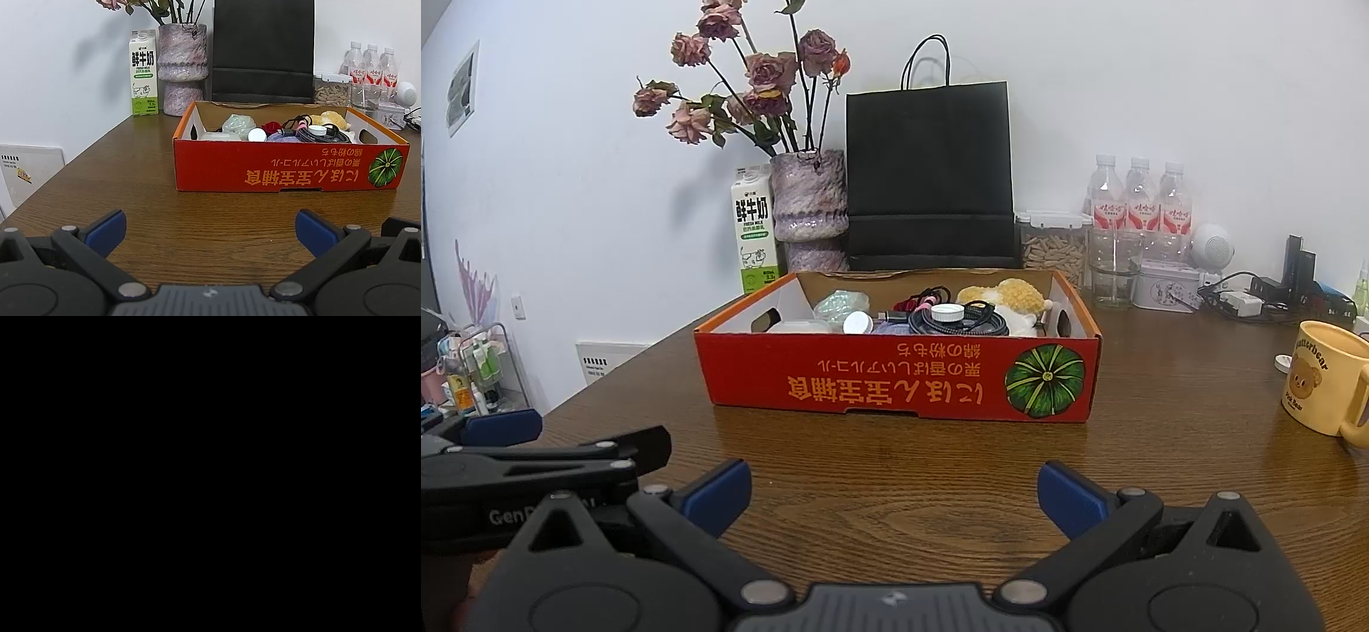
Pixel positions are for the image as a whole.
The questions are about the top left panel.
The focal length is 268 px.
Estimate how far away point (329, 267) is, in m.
0.067
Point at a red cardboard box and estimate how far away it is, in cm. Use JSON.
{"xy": [288, 169], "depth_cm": 32.0}
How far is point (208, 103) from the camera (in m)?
0.526
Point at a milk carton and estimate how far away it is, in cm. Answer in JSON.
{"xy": [143, 73], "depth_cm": 68.3}
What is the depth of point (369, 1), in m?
0.629
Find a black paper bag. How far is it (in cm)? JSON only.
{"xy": [263, 45], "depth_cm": 61.9}
